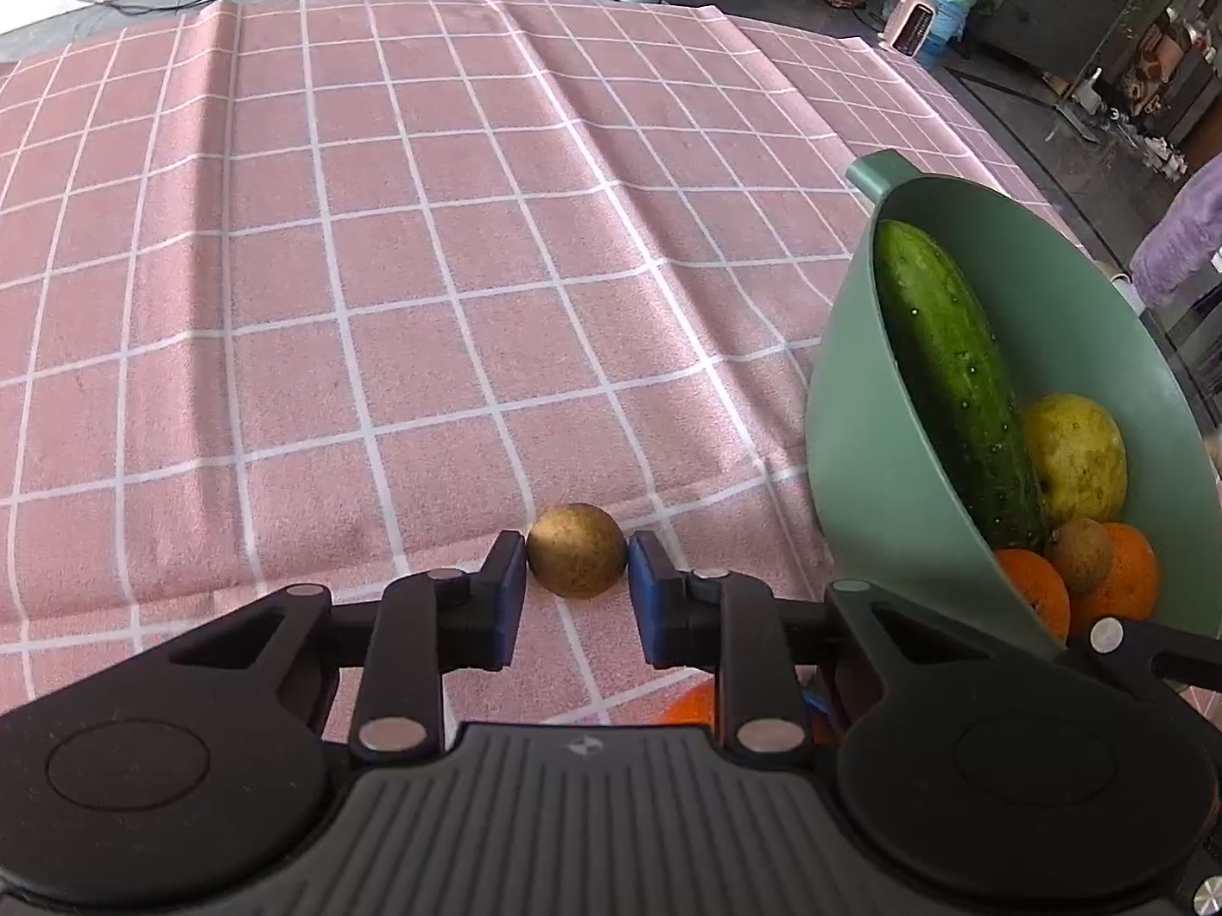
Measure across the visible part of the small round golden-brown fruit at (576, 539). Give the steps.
Actual size ~ 2.3 cm
Opposite edges: (576, 503), (576, 599)
Size in the image = 599 - 503 = 96 px
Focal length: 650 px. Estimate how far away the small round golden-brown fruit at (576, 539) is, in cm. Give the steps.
Distance = focal length * actual size / size in the image = 650 * 2.3 / 96 = 15.6 cm
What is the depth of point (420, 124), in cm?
25.7
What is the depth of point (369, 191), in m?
0.229
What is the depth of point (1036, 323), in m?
0.231
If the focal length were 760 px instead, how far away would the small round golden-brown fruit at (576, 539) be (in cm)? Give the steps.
Distance = focal length * actual size / size in the image = 760 * 2.3 / 96 = 18.2 cm
